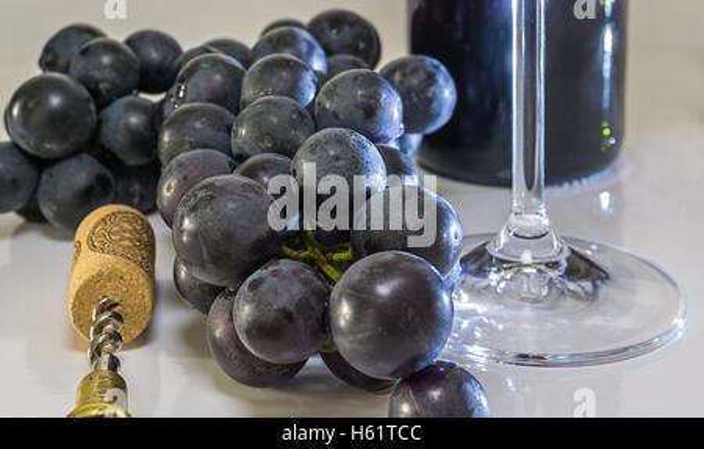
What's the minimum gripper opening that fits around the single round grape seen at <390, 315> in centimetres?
2.6 cm.

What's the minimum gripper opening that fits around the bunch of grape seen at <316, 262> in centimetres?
9.1 cm.

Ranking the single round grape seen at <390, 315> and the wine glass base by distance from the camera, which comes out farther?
The wine glass base.

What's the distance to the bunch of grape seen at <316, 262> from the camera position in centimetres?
41.5 cm.

